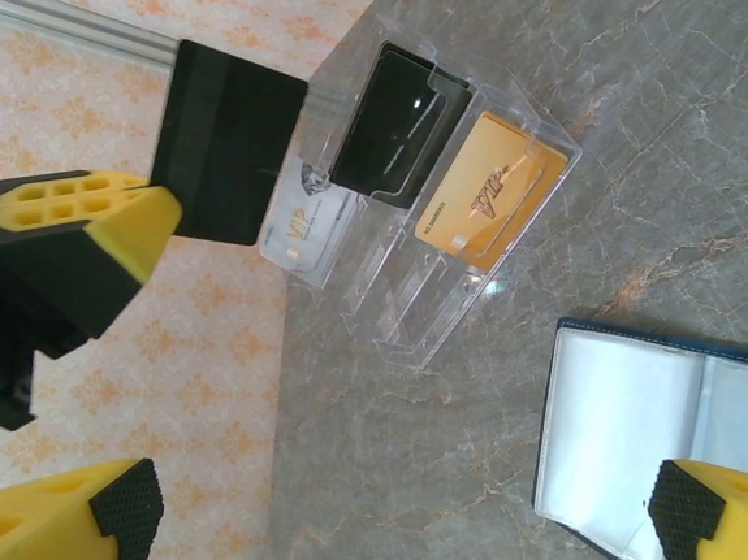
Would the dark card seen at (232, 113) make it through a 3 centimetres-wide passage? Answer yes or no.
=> no
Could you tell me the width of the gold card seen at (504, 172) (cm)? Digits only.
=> 5.5
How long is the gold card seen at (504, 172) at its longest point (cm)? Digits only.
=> 8.6
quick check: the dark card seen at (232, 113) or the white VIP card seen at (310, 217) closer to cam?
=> dark card
